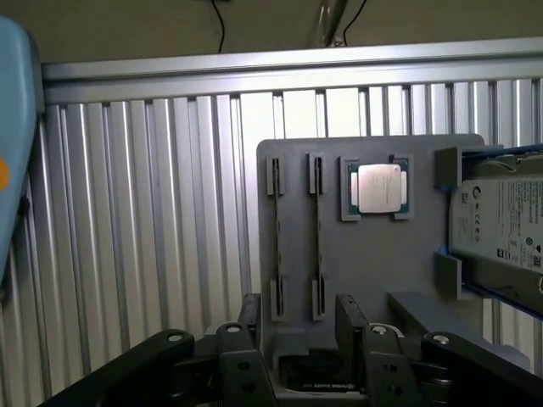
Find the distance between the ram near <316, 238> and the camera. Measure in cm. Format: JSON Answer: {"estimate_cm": 30.7}
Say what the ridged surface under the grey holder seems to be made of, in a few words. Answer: Silvery metal, likely aluminium
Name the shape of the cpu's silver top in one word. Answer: Square
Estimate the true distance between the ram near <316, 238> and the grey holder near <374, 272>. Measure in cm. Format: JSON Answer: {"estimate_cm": 6.2}
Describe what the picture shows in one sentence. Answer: A black robot gripper is positioned over a grey holder with a cpu, two upright thin modules and a drive, on a ridged metal surface, with part of a light blue object at the left edge.
